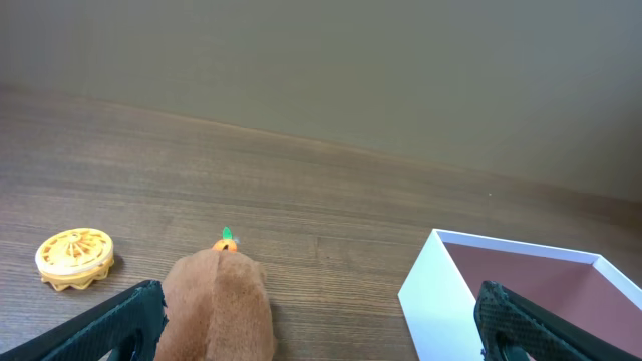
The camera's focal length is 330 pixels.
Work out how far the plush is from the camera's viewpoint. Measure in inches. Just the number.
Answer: 7.3
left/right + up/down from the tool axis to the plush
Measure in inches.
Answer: left: 2.3, down: 3.1
